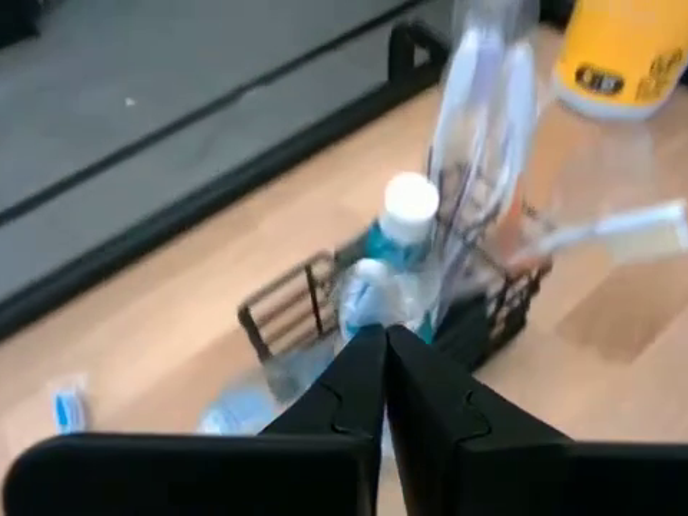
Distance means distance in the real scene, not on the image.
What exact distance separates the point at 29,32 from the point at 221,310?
258.1 centimetres

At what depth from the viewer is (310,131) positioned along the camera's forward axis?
0.415 meters

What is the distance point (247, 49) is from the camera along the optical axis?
2.024 metres

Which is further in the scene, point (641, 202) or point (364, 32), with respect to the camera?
point (364, 32)

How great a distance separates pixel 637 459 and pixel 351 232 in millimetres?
334

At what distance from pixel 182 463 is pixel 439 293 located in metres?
0.198

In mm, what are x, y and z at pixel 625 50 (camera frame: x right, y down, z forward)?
(227, -167, 376)

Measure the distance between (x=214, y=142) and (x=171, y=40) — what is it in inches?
30.25

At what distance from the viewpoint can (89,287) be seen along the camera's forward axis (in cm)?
34.7

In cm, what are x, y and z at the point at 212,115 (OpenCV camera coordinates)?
(-50.6, -54.9, 178.1)

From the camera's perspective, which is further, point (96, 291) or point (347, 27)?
point (347, 27)

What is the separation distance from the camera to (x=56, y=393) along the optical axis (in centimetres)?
29.8

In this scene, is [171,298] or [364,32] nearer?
[171,298]

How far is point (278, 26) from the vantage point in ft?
6.945

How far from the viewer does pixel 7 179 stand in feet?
5.402

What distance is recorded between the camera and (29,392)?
30.3 centimetres

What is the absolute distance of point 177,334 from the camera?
1.059ft
